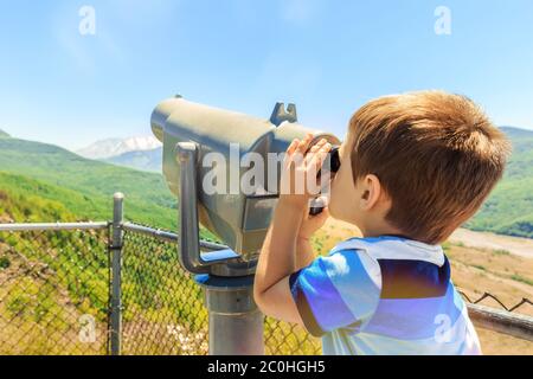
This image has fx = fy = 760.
Measured from the camera, the farther of the surface at [206, 181] and the boy is the surface at [206, 181].
Measured from the camera, the farther of the striped t-shirt and the metal mounting post @ [217, 275] is the metal mounting post.
Measured from the camera, the farther of the surface at [363, 282] and the surface at [268, 128] is the surface at [268, 128].
From where the picture was taken, the surface at [248, 188] is about 42.8 inches away.
